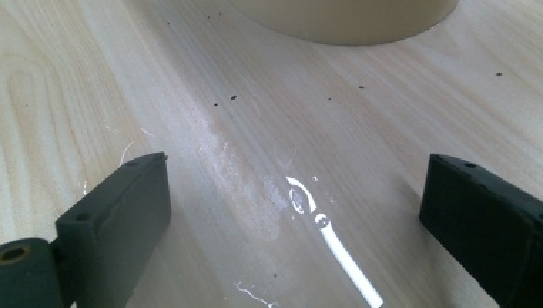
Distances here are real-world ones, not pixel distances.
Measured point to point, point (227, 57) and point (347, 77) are 5 cm apart.
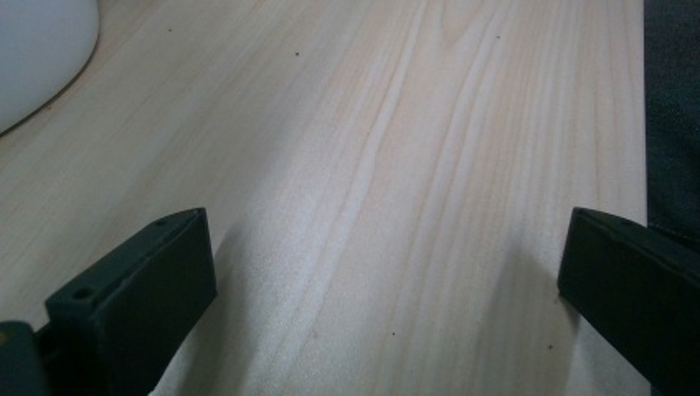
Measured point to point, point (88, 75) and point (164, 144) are 5 cm apart.
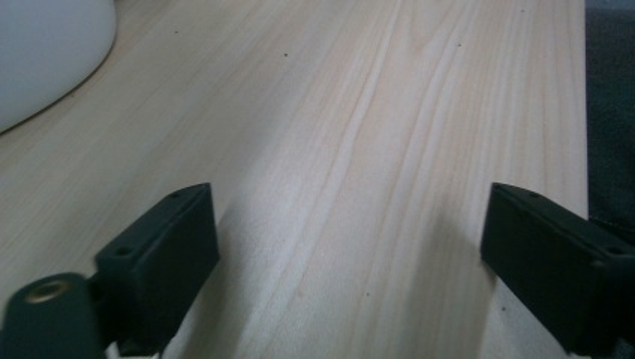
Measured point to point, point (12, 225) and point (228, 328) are 8 cm apart.
